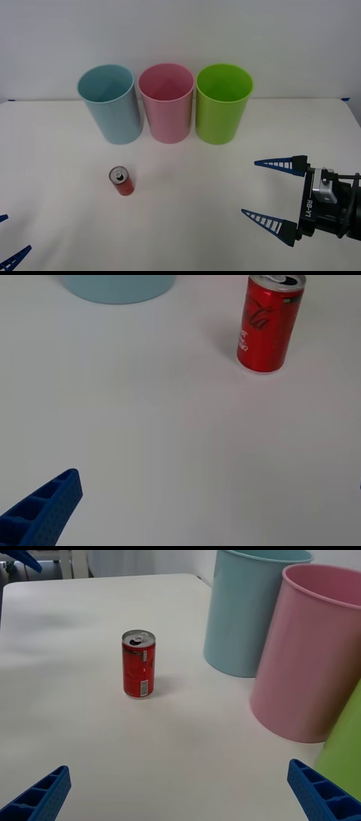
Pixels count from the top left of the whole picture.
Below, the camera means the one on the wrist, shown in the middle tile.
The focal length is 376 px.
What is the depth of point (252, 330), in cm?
36.1
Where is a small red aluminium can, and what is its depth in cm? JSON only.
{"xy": [268, 317], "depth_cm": 34.4}
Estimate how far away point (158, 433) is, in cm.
32.4
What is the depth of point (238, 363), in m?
0.40
